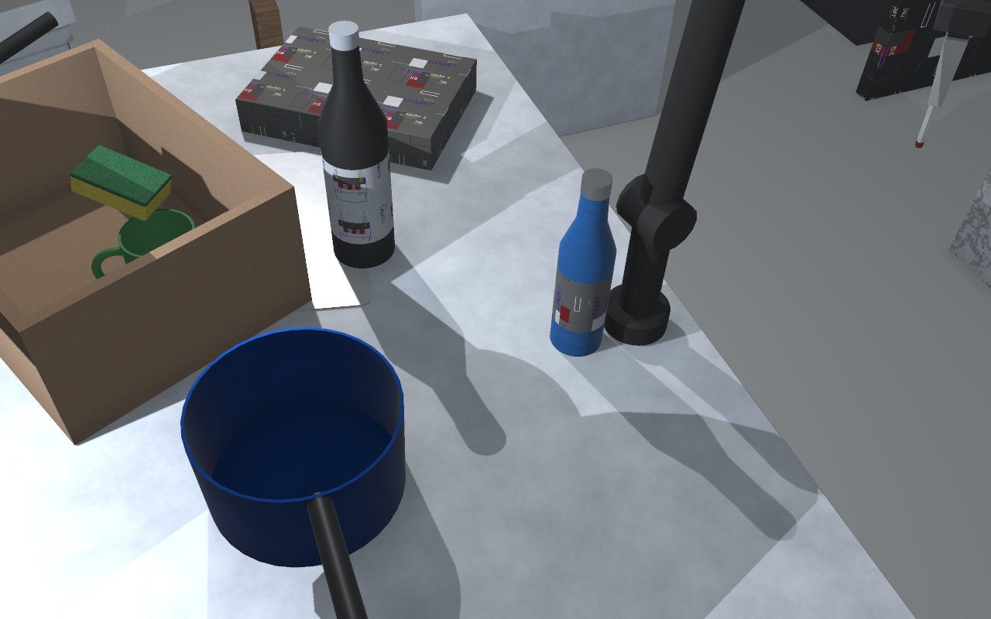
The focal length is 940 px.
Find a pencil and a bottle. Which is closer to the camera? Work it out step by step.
Pencil: at (925, 126), depth ≈ 117.8 cm
Bottle: at (584, 271), depth ≈ 96.7 cm
Depths: 96.7 < 117.8
Closer to the camera: bottle
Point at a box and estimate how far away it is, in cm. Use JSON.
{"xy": [392, 75], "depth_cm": 135.1}
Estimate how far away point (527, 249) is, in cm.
118.4
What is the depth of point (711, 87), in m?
0.86
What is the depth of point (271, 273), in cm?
103.2
